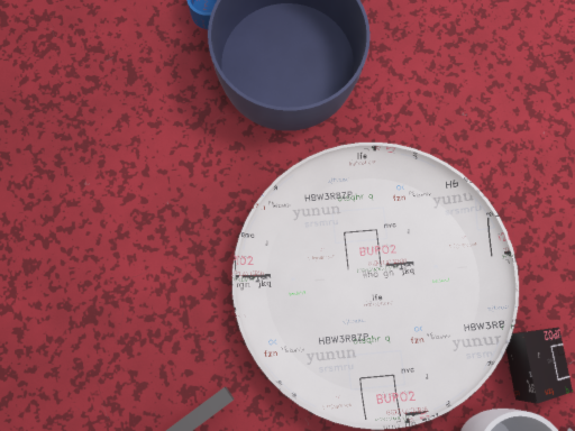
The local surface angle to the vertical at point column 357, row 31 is 4 deg.
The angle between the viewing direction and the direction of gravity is 12 deg.
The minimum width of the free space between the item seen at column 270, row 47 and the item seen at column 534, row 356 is 7.7 in.
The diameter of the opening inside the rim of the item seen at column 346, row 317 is 7.6 in.
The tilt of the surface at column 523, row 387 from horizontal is 90 deg.
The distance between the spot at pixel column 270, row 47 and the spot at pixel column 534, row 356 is 11.4 in.
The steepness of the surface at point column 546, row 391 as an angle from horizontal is 45 deg.
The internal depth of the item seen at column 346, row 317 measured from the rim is 0.6 in.
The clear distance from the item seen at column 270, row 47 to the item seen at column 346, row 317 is 0.9 in.
